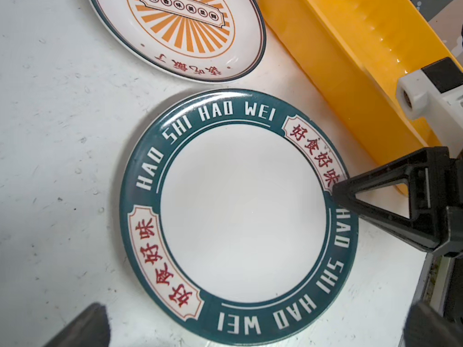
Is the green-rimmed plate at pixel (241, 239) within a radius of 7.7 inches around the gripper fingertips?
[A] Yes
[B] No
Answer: [A] Yes
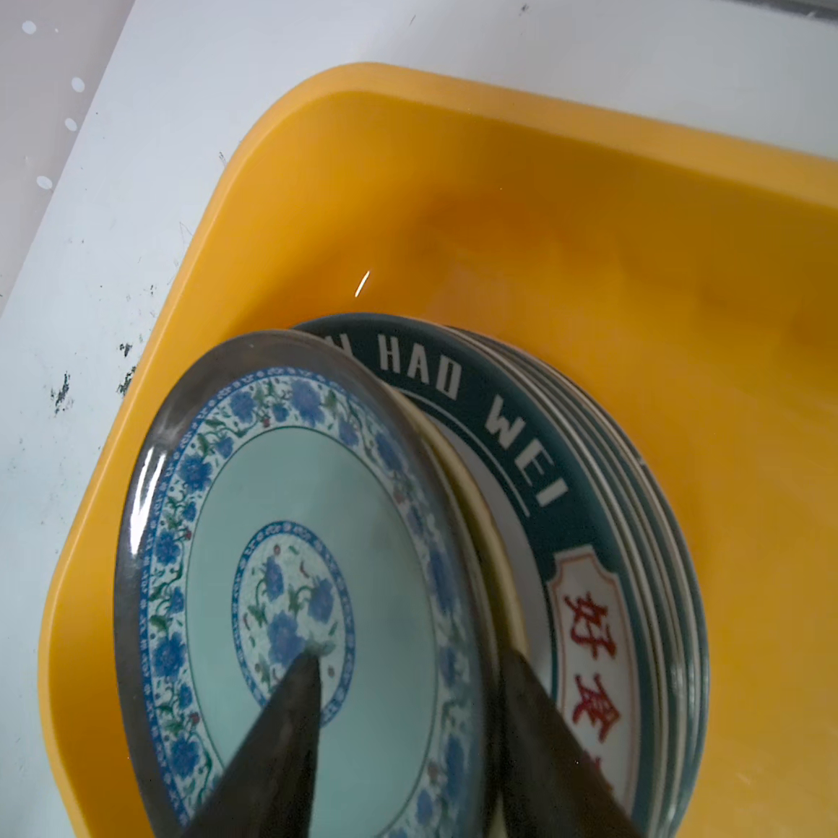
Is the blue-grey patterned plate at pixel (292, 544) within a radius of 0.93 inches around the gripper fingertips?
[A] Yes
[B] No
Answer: [B] No
